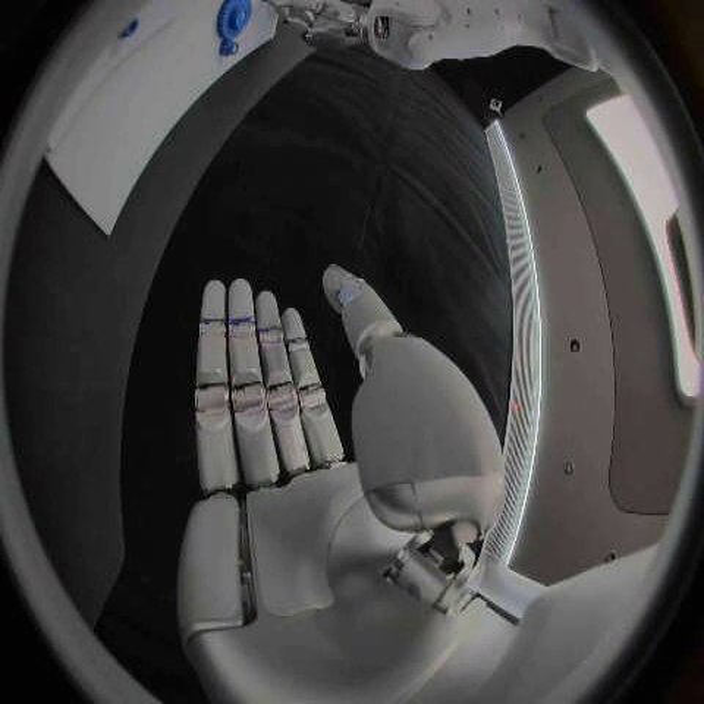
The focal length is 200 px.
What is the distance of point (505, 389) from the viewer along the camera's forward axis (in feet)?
3.060

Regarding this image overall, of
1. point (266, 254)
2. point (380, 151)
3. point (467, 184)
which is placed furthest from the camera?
point (467, 184)

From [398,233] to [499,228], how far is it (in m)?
1.141

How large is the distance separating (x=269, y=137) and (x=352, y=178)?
1.212 ft

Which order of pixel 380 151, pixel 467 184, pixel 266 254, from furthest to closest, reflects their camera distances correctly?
pixel 467 184 > pixel 380 151 > pixel 266 254

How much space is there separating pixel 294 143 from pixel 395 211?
48.4 cm

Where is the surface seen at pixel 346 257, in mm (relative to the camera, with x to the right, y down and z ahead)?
(1, -257, 649)

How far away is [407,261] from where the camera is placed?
75.0cm

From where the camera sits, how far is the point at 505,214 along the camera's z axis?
1244 mm

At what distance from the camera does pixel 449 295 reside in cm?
82.6

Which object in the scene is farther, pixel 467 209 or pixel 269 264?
pixel 467 209

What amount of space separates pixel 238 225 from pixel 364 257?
434 millimetres

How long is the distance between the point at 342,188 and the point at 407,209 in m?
0.314

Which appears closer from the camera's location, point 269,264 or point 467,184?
point 269,264

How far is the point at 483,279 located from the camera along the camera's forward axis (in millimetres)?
960

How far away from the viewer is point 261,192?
54.9 cm

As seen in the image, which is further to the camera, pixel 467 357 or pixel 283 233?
pixel 467 357

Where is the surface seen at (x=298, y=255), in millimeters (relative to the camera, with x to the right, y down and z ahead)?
(-150, -239, 584)

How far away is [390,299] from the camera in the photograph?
0.698m

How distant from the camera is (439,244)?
844mm

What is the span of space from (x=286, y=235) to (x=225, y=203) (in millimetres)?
226

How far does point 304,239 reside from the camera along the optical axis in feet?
1.956

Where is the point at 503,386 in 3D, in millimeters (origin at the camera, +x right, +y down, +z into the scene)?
(912, 165, 928)
